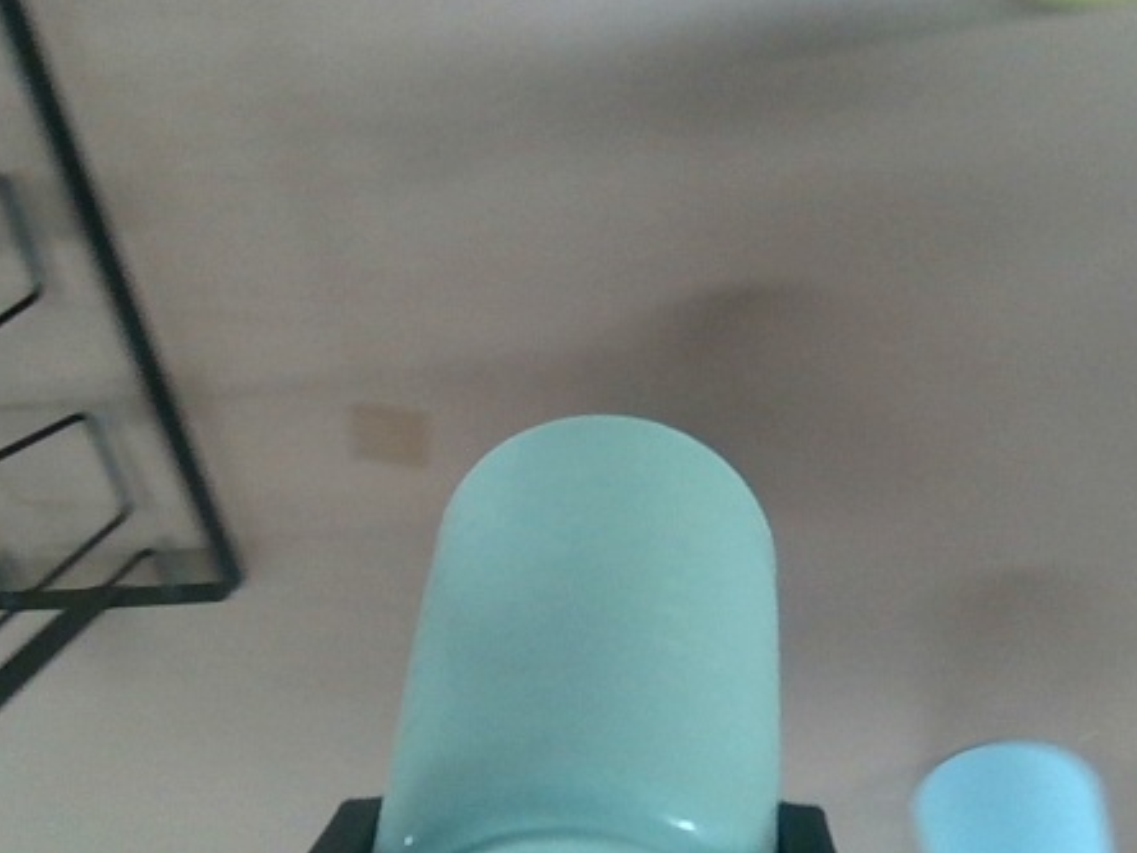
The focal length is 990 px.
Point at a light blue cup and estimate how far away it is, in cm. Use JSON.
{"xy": [577, 844], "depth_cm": 12.1}
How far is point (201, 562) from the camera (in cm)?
40.9
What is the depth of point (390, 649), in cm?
42.1
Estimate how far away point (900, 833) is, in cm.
44.0
